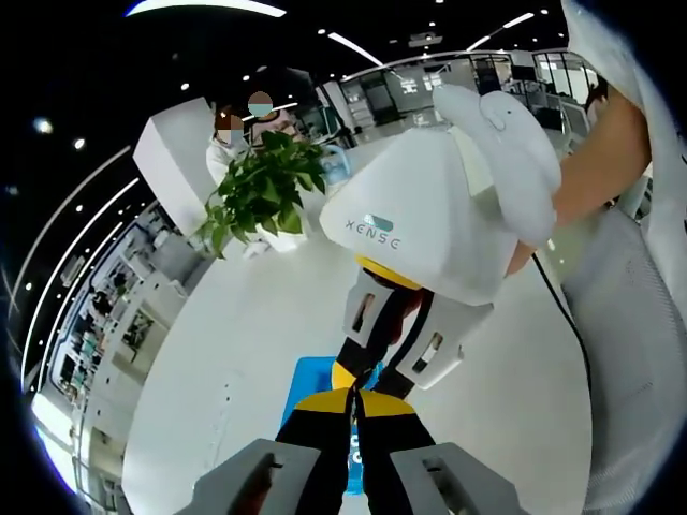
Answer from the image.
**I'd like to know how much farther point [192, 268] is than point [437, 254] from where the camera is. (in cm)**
179.2 centimeters

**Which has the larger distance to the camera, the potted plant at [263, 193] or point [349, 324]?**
the potted plant at [263, 193]

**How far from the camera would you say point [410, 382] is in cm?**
13.0 centimeters

